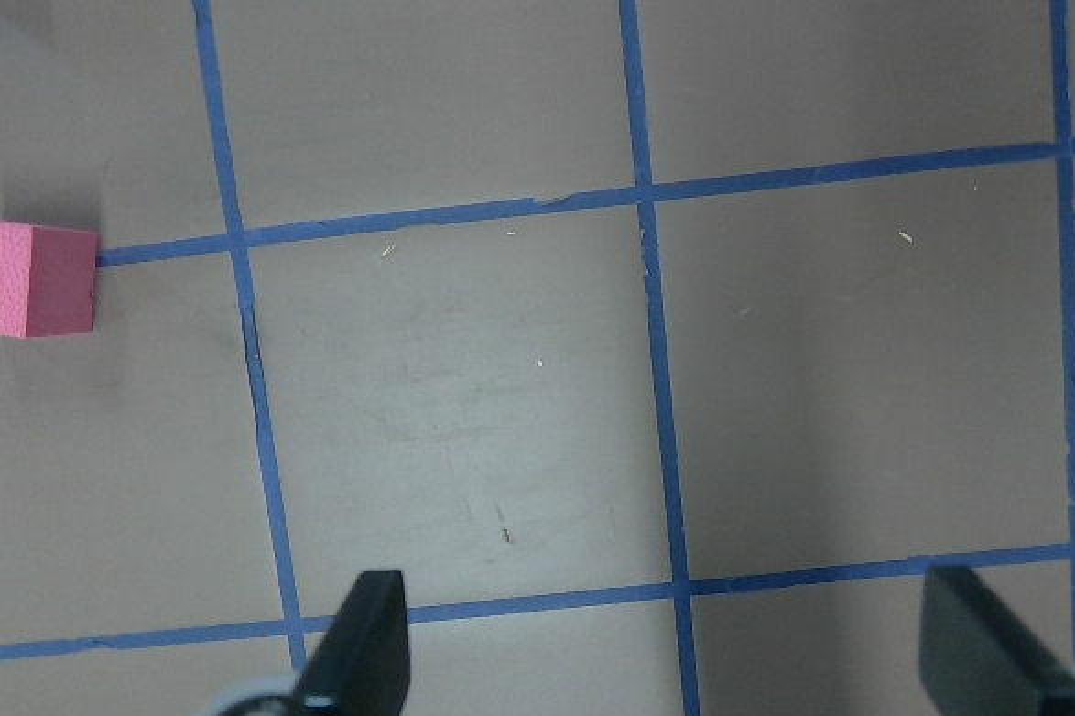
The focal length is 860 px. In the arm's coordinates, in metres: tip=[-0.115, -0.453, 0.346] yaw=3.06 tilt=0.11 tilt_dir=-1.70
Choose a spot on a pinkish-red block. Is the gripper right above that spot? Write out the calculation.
Pinkish-red block: pixel (46, 262)
Going straight down, the gripper lands at: (631, 384)
Error right in the picture ≈ -0.316 m
Error up in the picture ≈ 0.074 m
Picture right, in the arm's axes = (cos(yaw), sin(yaw)) = (cos(3.06), sin(3.06)) = (-0.997, 0.082)
Picture up, in the arm's axes = (-sin(yaw), cos(yaw)) = (-0.082, -0.997)
Move = error right × picture right + error up × picture up = -0.316 × (-0.997, 0.082) + 0.074 × (-0.082, -0.997) = (0.309, -0.100) m
Target = tip + move = (-0.115, -0.453) + (0.309, -0.100) = (0.194, -0.553) m
Length of the move = √(0.309² + (-0.100)²) = 0.325 m
Lined up (within 0.02 m)? 0.325 ≥ 0.02, so no
